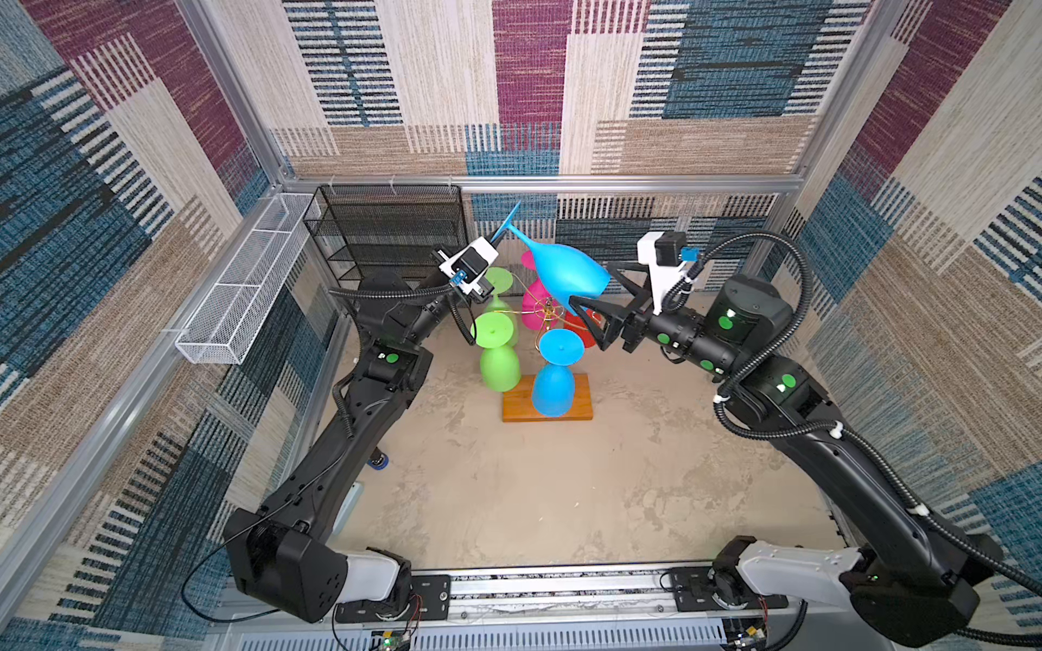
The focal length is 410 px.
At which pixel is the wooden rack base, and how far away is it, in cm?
(515, 409), 96.9 cm
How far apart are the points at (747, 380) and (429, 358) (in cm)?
39.5
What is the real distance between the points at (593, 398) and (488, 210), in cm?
54.1
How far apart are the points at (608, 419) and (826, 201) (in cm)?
67.5
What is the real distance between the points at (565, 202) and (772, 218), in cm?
52.9
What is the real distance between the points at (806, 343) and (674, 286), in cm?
71.3
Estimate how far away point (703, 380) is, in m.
1.041
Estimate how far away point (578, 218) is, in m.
1.068
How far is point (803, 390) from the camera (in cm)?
44.6
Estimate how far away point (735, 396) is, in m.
0.444
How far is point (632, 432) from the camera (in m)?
0.956
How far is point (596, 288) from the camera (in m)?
0.579
